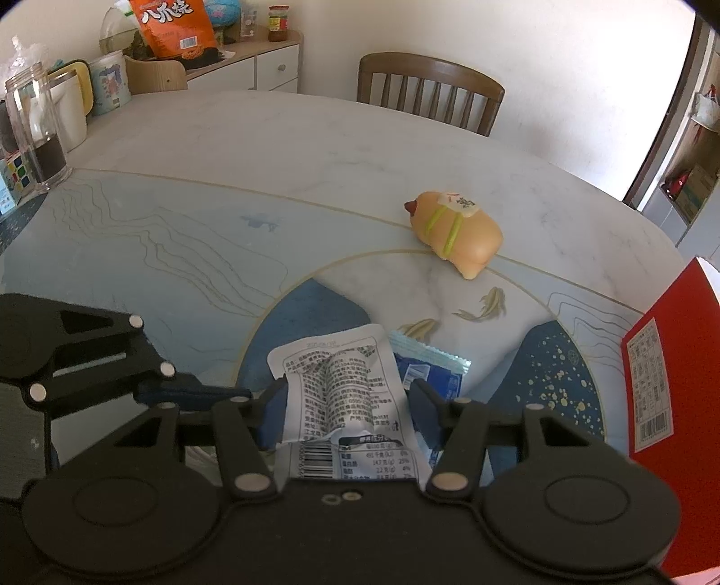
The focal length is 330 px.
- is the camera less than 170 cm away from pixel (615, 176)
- Yes
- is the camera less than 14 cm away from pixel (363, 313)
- No
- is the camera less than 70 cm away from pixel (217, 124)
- Yes
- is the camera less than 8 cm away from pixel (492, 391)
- No
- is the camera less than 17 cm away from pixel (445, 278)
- No
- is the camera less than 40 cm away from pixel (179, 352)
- Yes
